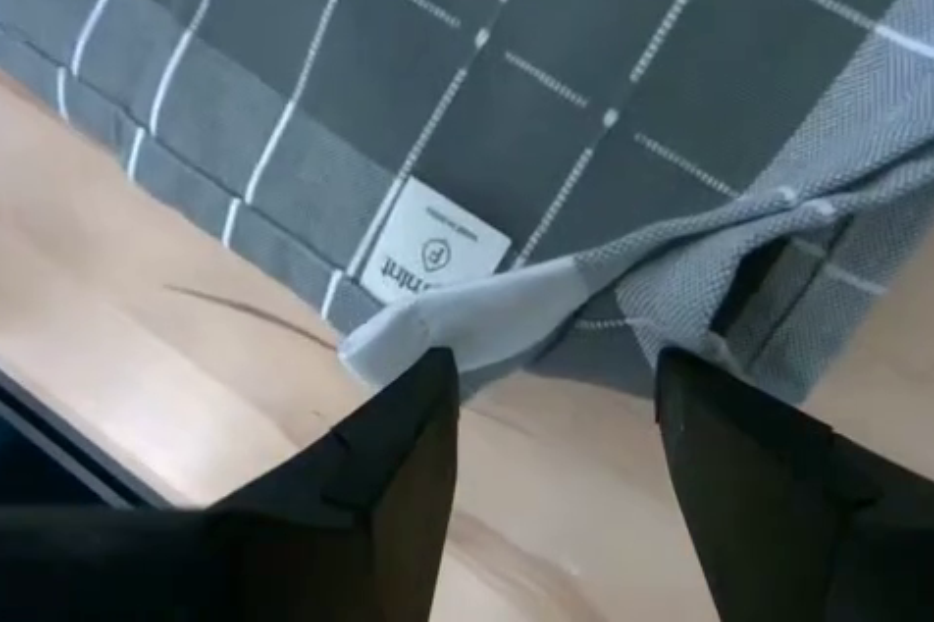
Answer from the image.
Q1. Suppose the planner mirrors the frame horizontally. Which side, right or left, holds the cloth at [679, 89]?
A) right
B) left
A1. B

Q2. Suppose the image is cut in two down the middle and only the left piece is saved. Is the part of the cloth at [679, 89] in the saved piece?
A) yes
B) no
A2. B

